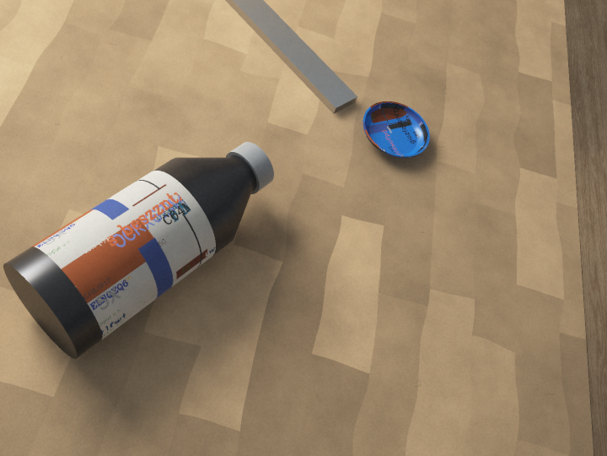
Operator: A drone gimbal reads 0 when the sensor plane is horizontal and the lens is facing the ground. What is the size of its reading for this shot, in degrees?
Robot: 34 deg
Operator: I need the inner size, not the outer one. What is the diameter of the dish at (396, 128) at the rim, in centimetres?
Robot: 5.0 cm
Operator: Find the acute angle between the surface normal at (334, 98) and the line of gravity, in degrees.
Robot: 1 deg
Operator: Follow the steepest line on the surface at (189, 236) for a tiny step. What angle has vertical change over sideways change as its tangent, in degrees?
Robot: 46 deg
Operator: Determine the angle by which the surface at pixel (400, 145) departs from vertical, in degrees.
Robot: 90 deg
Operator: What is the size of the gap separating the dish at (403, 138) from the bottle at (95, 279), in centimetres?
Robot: 9.7 cm
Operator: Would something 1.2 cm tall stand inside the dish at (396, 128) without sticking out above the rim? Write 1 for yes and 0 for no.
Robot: 0
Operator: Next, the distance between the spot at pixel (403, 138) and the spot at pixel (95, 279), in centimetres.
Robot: 26.2 cm
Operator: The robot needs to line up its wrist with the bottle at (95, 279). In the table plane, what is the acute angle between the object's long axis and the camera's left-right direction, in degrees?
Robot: 46 deg
